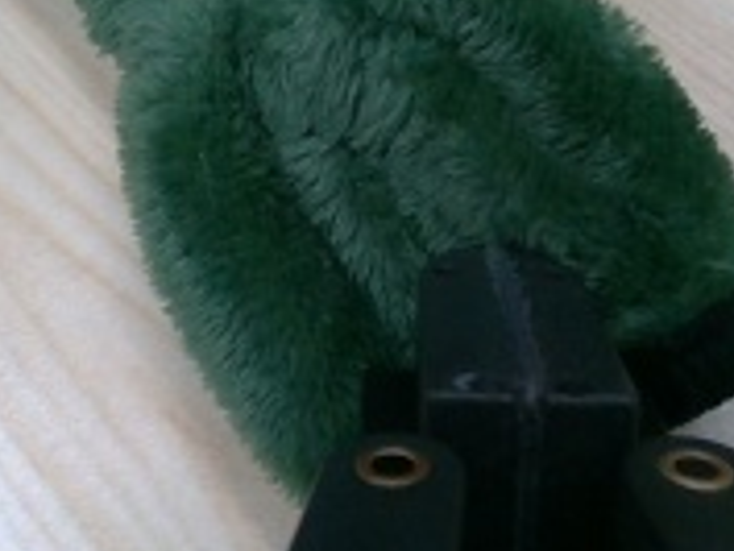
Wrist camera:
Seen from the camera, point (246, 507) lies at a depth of 11.3 centimeters.
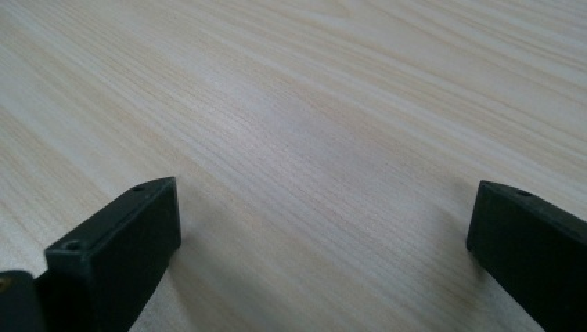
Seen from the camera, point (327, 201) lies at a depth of 10.5 centimeters.
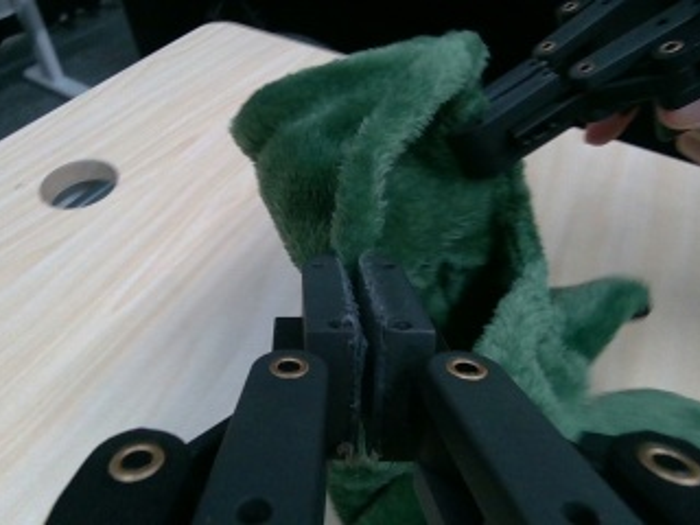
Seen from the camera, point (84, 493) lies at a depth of 4.9 centimeters.
